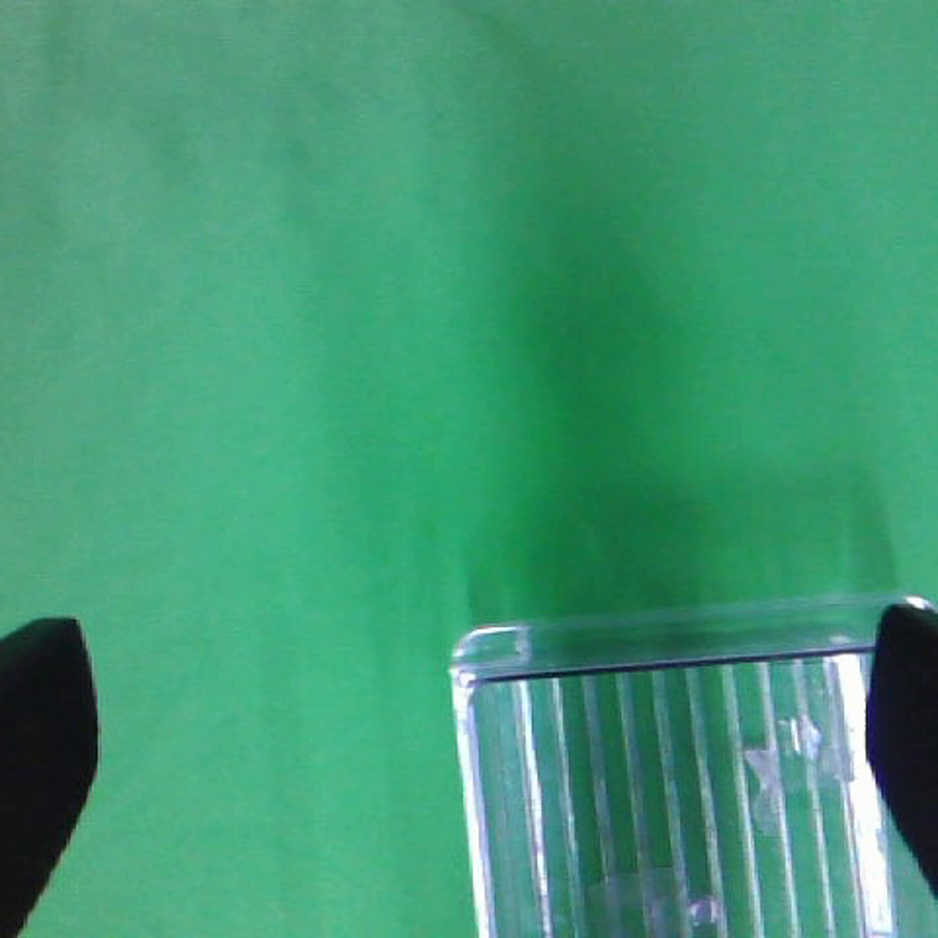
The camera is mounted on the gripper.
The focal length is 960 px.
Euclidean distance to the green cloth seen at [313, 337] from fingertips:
21.2 cm.
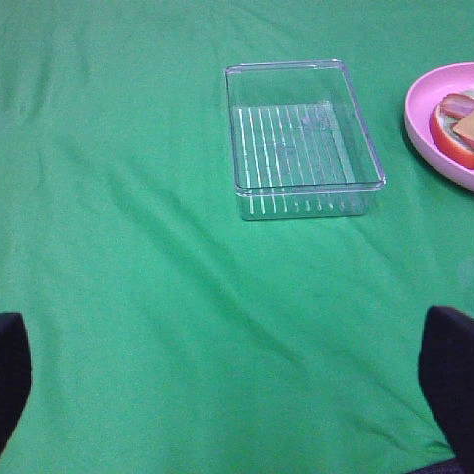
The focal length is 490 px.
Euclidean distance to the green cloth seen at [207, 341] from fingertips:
27.2 cm.
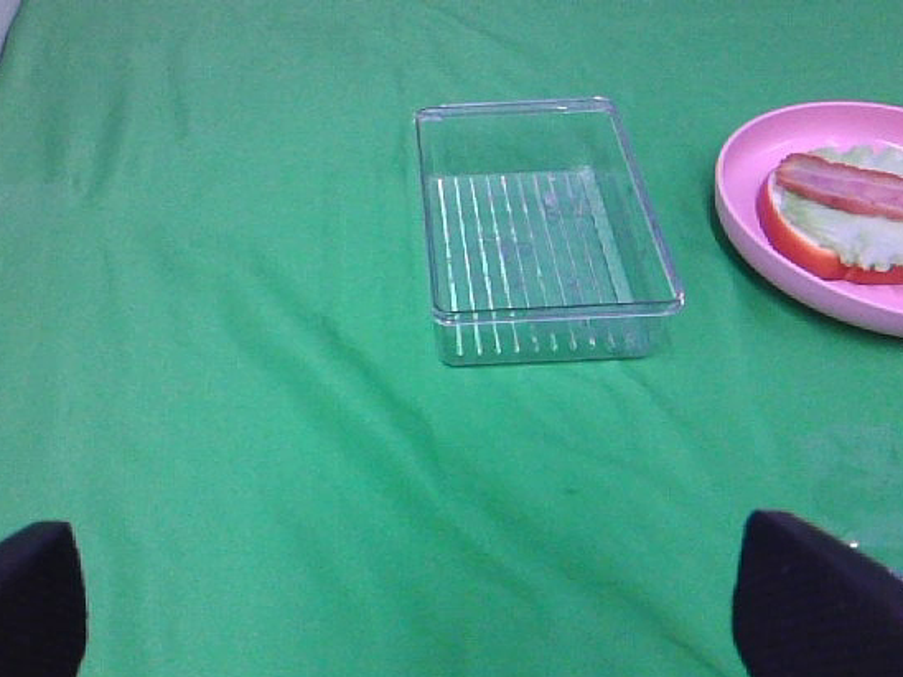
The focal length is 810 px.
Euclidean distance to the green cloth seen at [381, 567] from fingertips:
27.2 cm.
